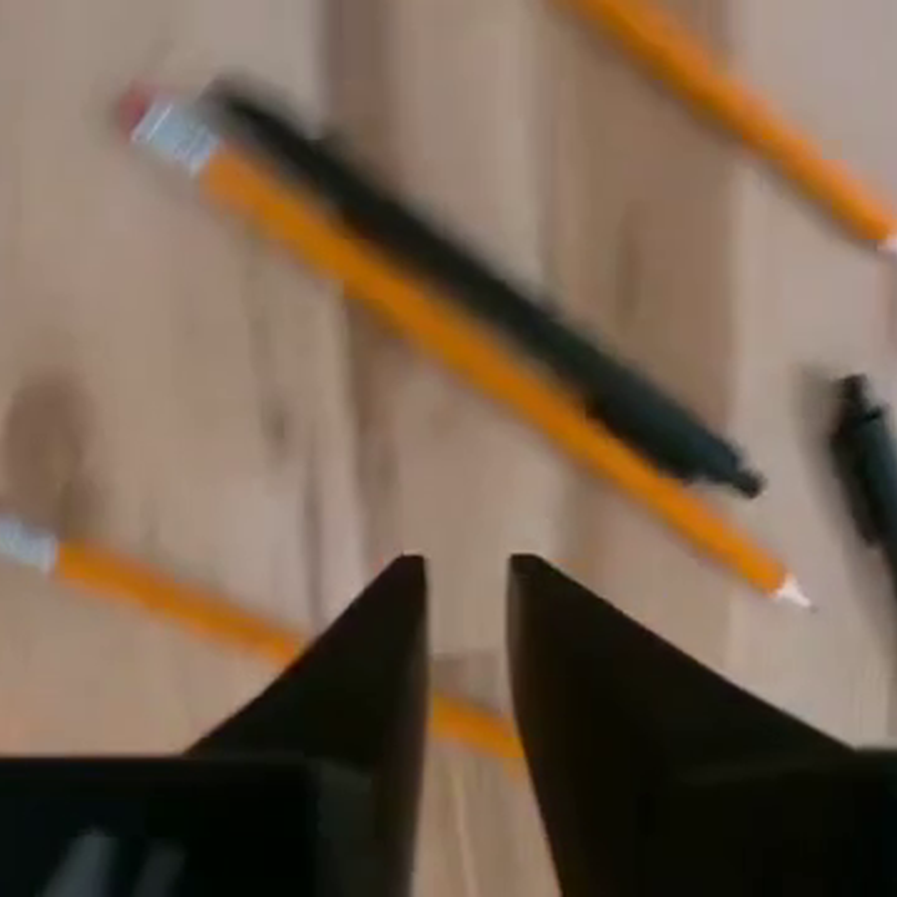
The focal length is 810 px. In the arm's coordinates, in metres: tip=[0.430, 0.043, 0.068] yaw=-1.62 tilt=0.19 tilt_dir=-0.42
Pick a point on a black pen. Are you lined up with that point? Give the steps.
Black pen: pixel (487, 285)
Where the gripper would land: (420, 475)
Gap right in the picture ≈ 0.013 m
Gap up in the picture ≈ 0.041 m
Picture right, in the arm's axes = (cos(yaw), sin(yaw)) = (cos(-1.62), sin(-1.62)) = (-0.049, -0.999)
Picture up, in the arm's axes = (-sin(yaw), cos(yaw)) = (0.999, -0.049)
Move = gap right · picture right + gap up · picture up = 0.013 · (-0.049, -0.999) + 0.041 · (0.999, -0.049) = (0.040, -0.015) m
Goal = tip + move = (0.430, 0.043) + (0.040, -0.015) = (0.470, 0.028) m
Length of the move = √(0.040² + (-0.015)²) = 0.043 m
Lined up (within 0.02 m)? 0.043 ≥ 0.02, so no
